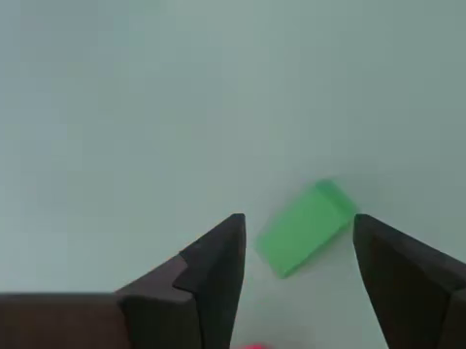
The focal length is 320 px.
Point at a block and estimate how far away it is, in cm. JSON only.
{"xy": [305, 226], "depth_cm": 18.4}
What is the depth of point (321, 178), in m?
0.207
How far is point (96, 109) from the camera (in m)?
0.256
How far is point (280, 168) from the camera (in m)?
0.214
